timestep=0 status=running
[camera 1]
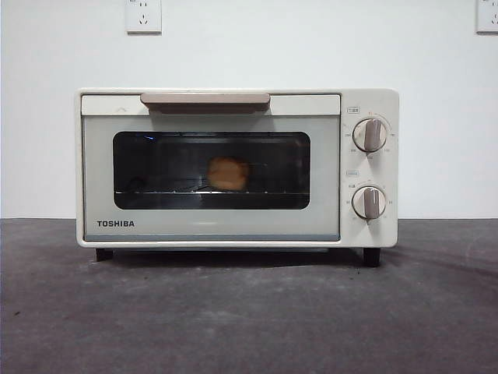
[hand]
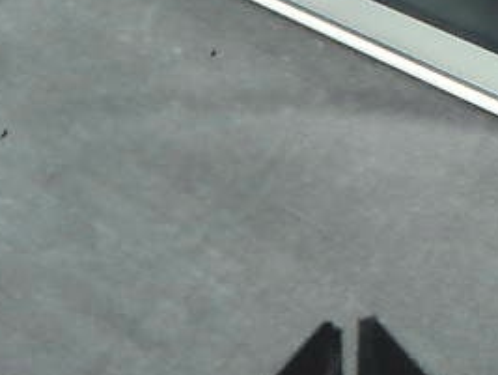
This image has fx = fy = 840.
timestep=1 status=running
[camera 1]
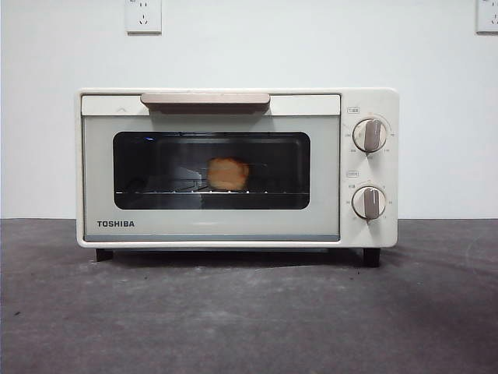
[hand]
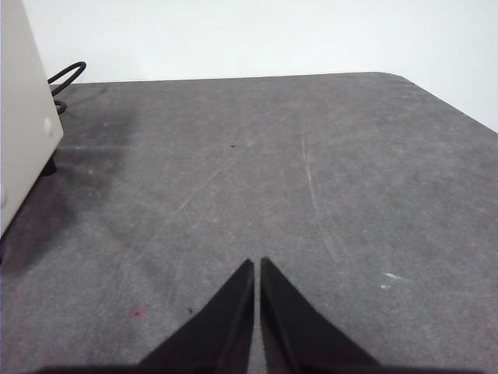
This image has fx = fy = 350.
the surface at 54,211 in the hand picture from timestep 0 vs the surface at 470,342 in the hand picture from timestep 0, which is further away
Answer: The surface at 54,211 in the hand picture from timestep 0.
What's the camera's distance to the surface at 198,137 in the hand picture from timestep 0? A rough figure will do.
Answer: About 456 millimeters.
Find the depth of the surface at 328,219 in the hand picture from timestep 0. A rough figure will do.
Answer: About 415 millimeters.
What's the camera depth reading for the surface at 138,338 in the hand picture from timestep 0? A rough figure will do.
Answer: About 410 millimeters.
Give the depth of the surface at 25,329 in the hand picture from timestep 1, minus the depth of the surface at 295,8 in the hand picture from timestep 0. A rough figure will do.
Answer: -222 millimeters.
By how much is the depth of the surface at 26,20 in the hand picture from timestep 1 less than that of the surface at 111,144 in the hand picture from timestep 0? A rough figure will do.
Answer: 147 millimeters.
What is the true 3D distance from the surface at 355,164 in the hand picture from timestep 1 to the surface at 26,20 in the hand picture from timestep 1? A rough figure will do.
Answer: About 364 millimeters.
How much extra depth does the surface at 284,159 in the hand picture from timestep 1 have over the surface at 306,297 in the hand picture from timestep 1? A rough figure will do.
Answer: About 169 millimeters.
